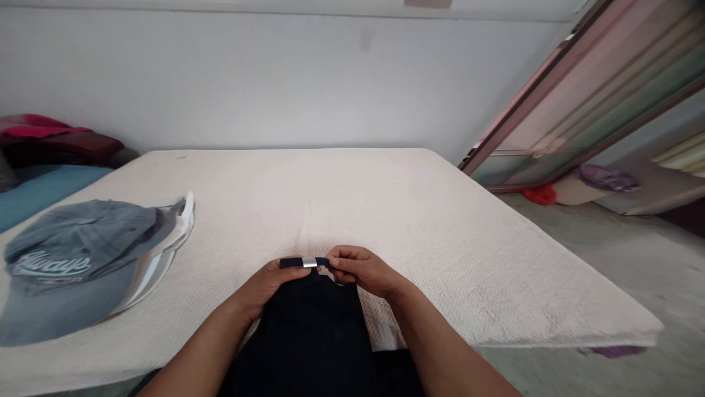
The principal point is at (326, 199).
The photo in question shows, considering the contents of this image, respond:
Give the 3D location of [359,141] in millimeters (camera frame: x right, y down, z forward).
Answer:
(163, -385, 866)

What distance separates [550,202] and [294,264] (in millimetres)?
1858

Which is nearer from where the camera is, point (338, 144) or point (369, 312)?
point (369, 312)

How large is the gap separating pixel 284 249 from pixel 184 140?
30.91 inches

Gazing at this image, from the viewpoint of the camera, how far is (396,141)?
2.917ft

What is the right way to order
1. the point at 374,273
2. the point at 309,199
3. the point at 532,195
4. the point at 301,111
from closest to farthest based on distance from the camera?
the point at 374,273
the point at 309,199
the point at 301,111
the point at 532,195

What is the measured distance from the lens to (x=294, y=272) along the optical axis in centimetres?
23.4

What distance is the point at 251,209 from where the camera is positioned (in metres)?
0.487

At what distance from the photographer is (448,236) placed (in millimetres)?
424

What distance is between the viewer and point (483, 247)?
1.321 ft

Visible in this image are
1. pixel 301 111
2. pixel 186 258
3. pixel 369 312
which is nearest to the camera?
pixel 369 312

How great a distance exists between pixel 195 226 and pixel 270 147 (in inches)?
22.05

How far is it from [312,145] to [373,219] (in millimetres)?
598

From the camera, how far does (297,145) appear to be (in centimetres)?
82.8

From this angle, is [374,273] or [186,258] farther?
[186,258]

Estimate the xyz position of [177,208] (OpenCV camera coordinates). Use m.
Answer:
(-0.383, 0.030, 0.448)

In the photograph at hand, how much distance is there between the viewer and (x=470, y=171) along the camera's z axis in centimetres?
102.4

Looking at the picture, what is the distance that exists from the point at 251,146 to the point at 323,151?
1.074 feet

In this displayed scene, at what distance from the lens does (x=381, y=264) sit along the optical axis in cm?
24.6

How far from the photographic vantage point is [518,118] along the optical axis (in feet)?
2.441

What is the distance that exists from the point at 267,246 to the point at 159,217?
229 millimetres

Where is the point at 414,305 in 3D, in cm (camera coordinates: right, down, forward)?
(11.0, 17.9, 22.1)

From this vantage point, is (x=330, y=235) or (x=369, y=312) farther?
(x=330, y=235)
